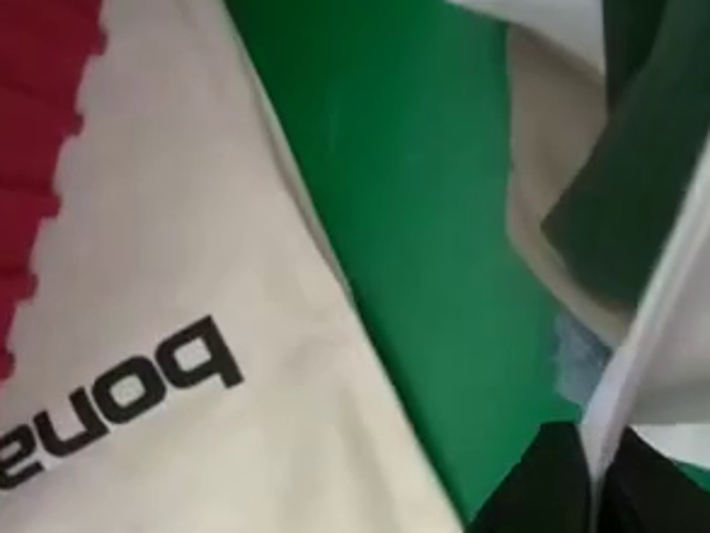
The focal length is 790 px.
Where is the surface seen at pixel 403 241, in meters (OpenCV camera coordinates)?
(0.018, -0.009, 0.276)

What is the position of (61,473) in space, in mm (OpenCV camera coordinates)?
(-109, 79, 313)

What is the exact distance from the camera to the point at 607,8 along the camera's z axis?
164 millimetres

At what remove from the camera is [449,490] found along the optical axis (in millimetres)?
262

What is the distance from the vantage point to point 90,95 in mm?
320

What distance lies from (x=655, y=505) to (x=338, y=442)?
0.206m

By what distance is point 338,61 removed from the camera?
11.41 inches

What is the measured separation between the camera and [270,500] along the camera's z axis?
11.06 inches

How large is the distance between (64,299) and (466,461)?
165mm

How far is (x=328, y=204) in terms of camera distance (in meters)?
0.287

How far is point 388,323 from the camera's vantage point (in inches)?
10.84

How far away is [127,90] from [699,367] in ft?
0.852

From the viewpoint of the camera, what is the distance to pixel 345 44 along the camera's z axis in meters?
0.289

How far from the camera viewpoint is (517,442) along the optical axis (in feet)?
0.839

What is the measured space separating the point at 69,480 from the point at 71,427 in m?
0.020

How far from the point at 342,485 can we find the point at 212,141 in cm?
13.3

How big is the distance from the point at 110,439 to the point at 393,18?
0.610ft

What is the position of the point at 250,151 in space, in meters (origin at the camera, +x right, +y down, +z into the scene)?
(-0.035, -0.041, 0.295)
